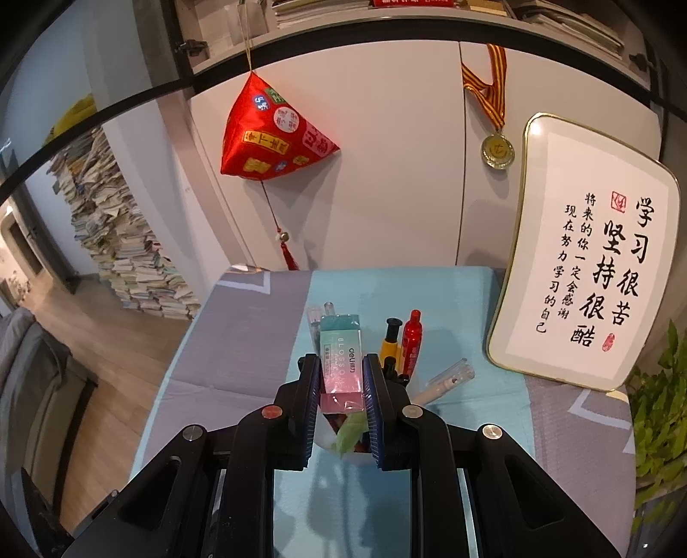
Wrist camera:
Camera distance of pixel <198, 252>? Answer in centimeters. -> around 61.6 cm
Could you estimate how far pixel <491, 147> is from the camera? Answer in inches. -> around 13.9 in
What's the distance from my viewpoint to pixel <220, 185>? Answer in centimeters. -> around 52.6 cm
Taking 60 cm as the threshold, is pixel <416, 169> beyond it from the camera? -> nope
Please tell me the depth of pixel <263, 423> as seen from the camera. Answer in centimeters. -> around 7.1 cm
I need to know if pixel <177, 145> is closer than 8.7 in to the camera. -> nope
